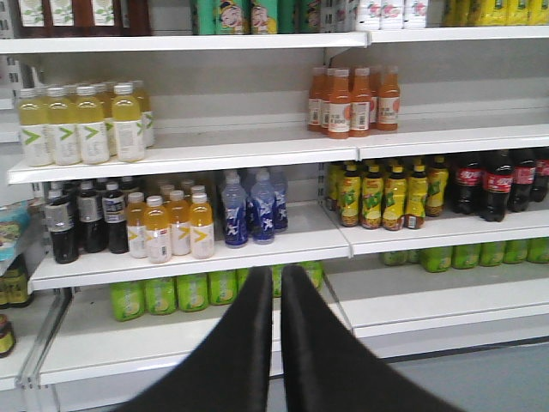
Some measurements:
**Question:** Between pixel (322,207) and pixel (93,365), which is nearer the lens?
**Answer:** Pixel (93,365).

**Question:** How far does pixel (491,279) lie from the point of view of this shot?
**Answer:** Approximately 153 cm.

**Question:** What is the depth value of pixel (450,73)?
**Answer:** Approximately 145 cm.

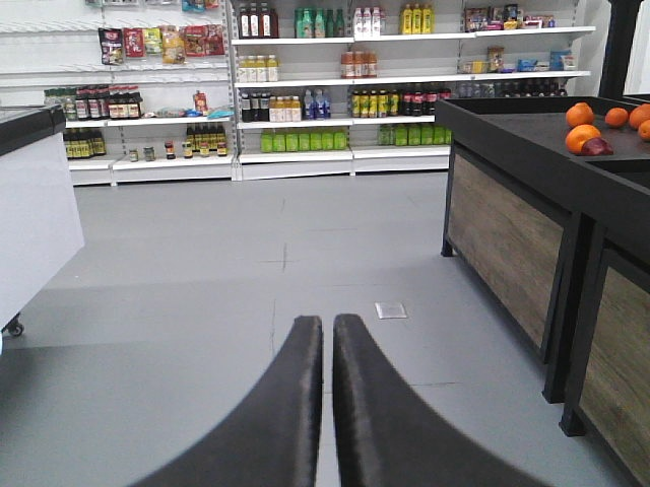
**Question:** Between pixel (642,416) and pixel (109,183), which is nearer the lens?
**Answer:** Pixel (642,416).

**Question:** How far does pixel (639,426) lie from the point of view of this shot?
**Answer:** Approximately 106 cm.

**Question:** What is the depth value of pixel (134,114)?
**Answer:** Approximately 379 cm.

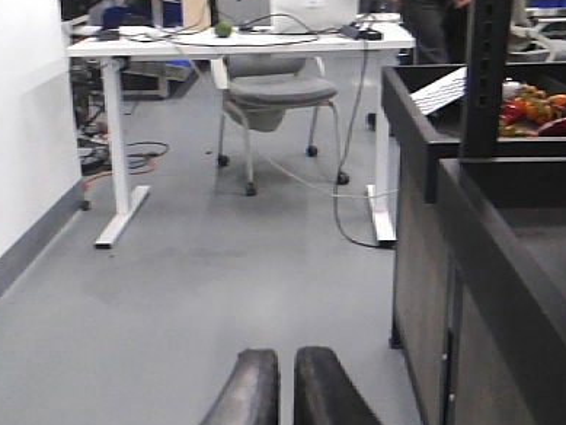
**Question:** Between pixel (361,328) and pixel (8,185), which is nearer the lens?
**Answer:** Pixel (361,328).

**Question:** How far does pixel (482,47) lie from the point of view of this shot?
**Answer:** Approximately 104 cm.

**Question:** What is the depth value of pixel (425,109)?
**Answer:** Approximately 160 cm.

